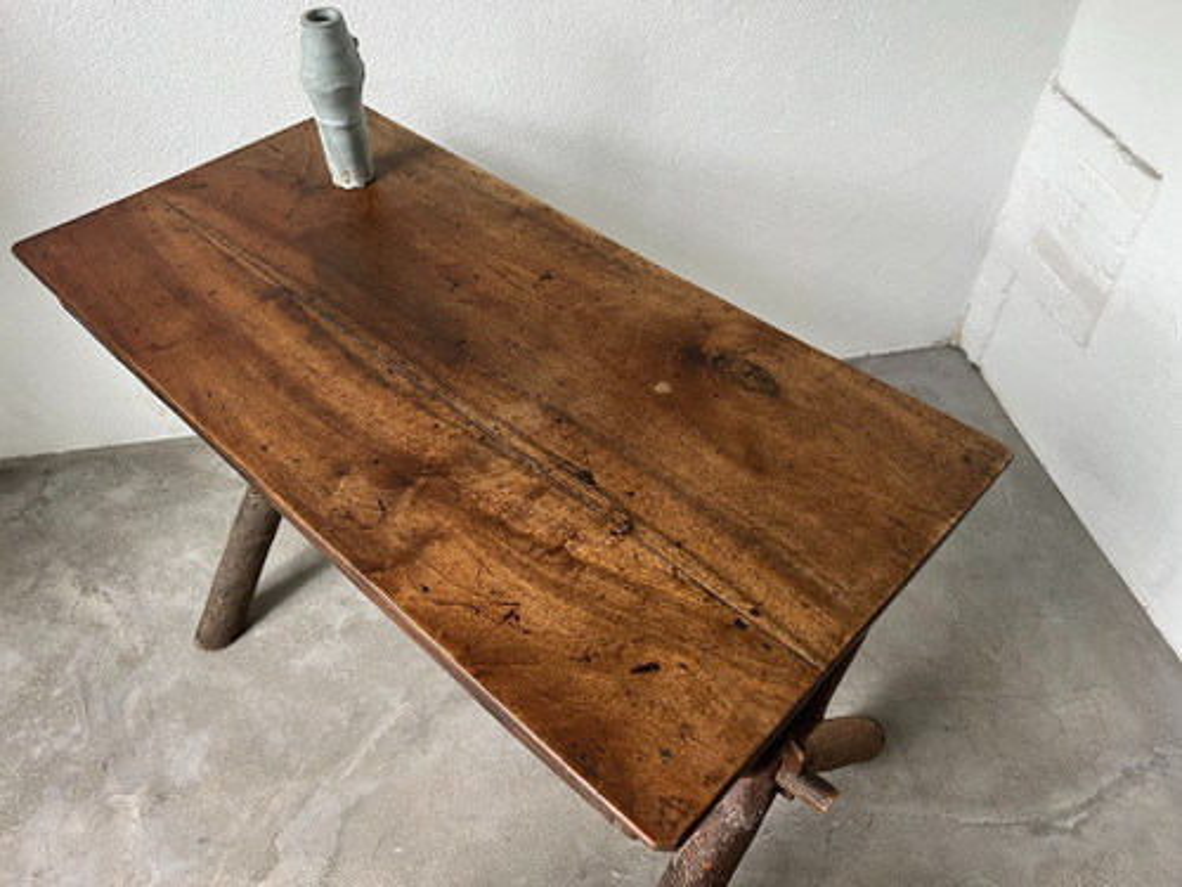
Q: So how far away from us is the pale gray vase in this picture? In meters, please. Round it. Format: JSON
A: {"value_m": 1.8}
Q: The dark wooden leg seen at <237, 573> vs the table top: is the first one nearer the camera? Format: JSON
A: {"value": false}
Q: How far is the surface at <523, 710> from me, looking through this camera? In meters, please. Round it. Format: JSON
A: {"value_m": 1.4}
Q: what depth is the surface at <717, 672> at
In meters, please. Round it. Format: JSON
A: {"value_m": 1.4}
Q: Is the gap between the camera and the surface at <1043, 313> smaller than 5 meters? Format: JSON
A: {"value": true}
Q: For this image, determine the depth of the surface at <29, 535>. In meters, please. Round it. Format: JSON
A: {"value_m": 2.3}
